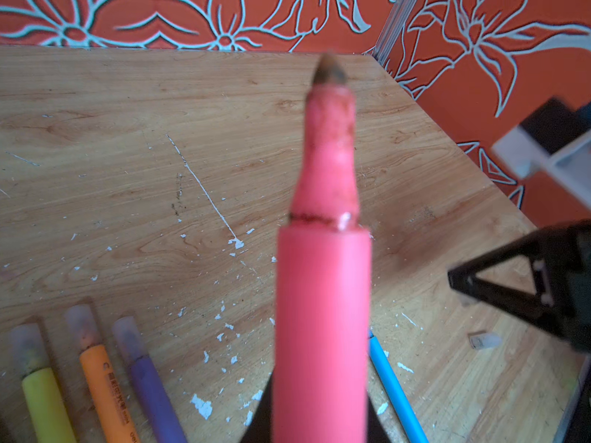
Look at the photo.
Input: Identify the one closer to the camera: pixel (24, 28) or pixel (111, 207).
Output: pixel (111, 207)
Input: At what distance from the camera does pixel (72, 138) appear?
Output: around 30.1 centimeters
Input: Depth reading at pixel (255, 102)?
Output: around 42.4 centimeters
